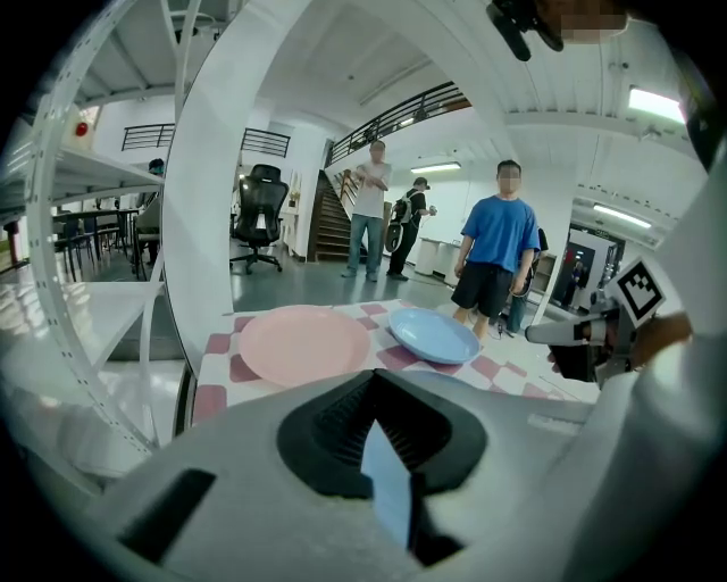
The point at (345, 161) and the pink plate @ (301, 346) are 554 cm apart.
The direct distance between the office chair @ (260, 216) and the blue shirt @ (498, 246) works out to 218 cm.
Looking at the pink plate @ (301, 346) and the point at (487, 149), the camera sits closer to the pink plate @ (301, 346).
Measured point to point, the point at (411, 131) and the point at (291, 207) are 266 cm apart.
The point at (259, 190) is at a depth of 144 cm.
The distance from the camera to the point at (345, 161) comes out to 436 cm.
